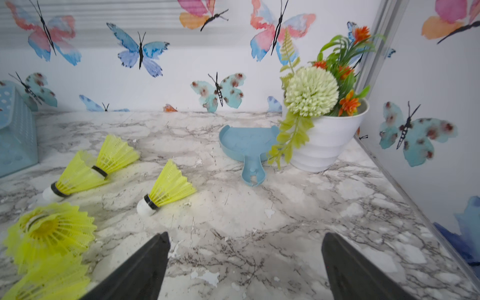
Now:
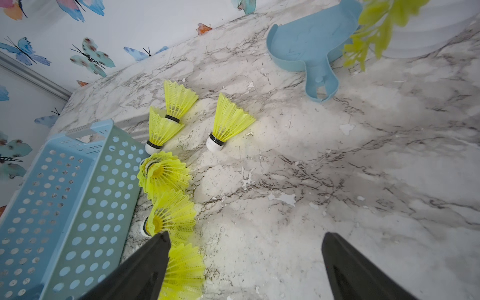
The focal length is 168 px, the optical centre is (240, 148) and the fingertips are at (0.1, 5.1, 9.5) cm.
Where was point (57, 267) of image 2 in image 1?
out of view
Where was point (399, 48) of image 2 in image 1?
[302, 164]
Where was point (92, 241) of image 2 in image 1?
out of view
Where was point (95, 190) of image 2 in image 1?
out of view
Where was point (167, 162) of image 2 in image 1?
[68, 216]
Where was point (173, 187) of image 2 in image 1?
[64, 253]
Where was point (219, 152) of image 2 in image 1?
[149, 218]
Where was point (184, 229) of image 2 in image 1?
out of view
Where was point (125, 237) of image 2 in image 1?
out of view
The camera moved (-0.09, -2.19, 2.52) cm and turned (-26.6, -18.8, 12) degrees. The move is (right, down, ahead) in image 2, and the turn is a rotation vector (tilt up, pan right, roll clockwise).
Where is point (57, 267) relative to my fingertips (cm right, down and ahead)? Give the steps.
Same point in image 1: out of view, so can't triangulate
Depth by eye ≈ 18.8 cm
Right of the camera ≈ -20.6 cm
Down from the camera ≈ 12.3 cm
Offset = (right, down, depth) − fingertips = (-20.6, 12.3, 18.8) − (0.1, 5.1, 9.5) = (-20.7, 7.2, 9.3) cm
Is that point where the fingertips would close? no
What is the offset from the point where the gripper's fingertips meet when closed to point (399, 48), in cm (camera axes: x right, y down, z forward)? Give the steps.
Same point in image 1: (302, 164)
Lens distortion: small
With the camera's turn undone = (302, 164) rotated by (26.6, 18.8, -12) degrees = (381, 51)
Shift in x = 381 − 399 = -18 px
Pixels from centre = 381 − 240 = 141 px
Depth = (focal length × move right − pixels from centre × move ahead) ÷ shift = (168 × (-0.09) − 141 × 2.52) ÷ (-18) = (-15.12 − 355.32) ÷ (-18) = -370.44 ÷ (-18) = 20.6 cm
Right of the camera ≈ 19.5 cm
Down from the camera ≈ -11.5 cm
Offset = (right, down, depth) − fingertips = (19.5, -11.5, 20.6) − (0.1, 5.1, 9.5) = (19.4, -16.6, 11.1) cm
Is that point where the fingertips would close? no
